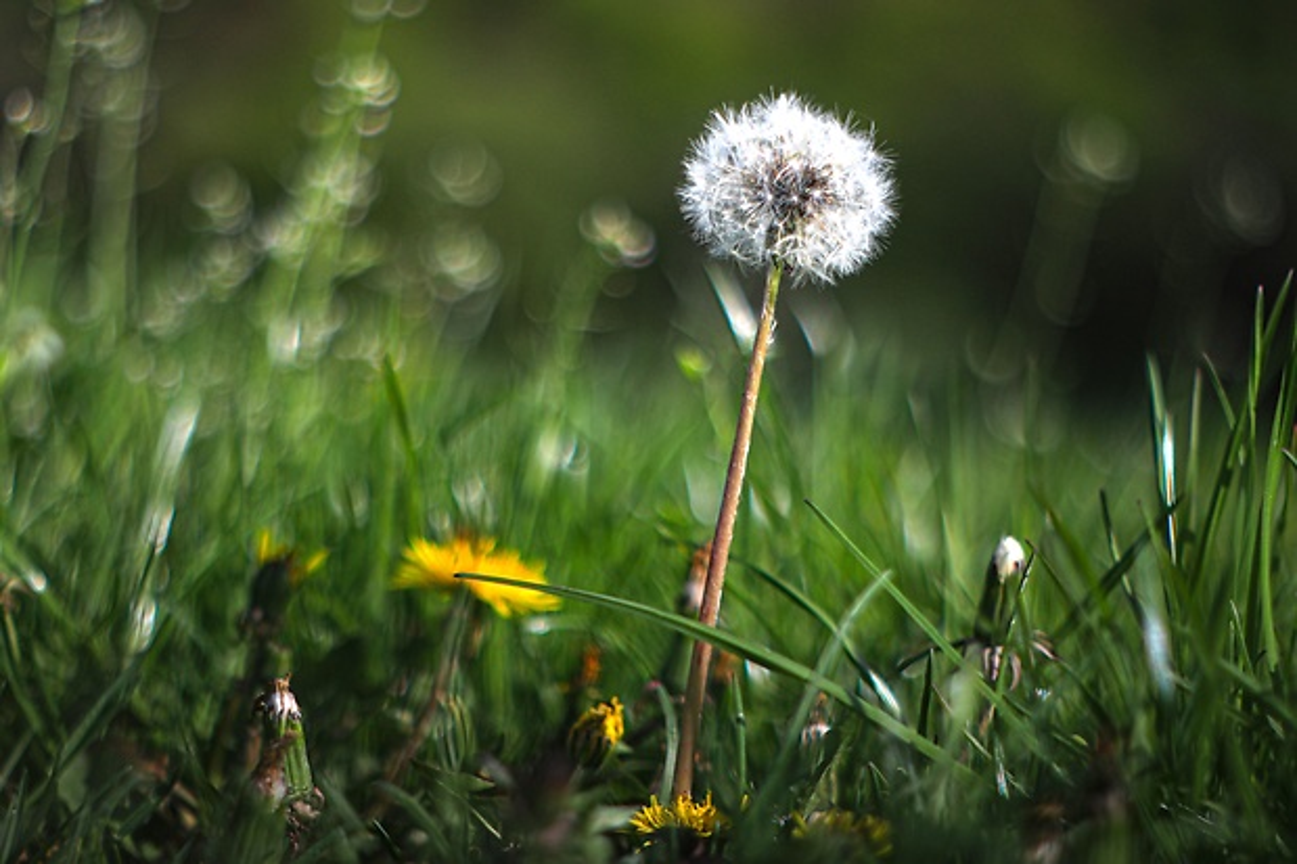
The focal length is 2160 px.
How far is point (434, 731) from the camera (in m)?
0.497
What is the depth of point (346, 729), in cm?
51.6
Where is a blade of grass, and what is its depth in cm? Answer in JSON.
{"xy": [737, 649], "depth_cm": 42.5}
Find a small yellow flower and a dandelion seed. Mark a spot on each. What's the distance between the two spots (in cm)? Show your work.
Small yellow flower: at (480, 563), depth ≈ 52.5 cm
Dandelion seed: at (787, 189), depth ≈ 43.9 cm
Gap in the image plane ≈ 10.7 cm
Depth gap = 52.5 - 43.9 = 8.6 cm
Straight-line distance = sqrt(gap in the image plane^2 + depth gap^2) = sqrt(10.7^2 + 8.6^2) = 13.7 cm
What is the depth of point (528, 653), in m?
0.570
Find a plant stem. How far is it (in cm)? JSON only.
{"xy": [722, 540], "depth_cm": 42.6}
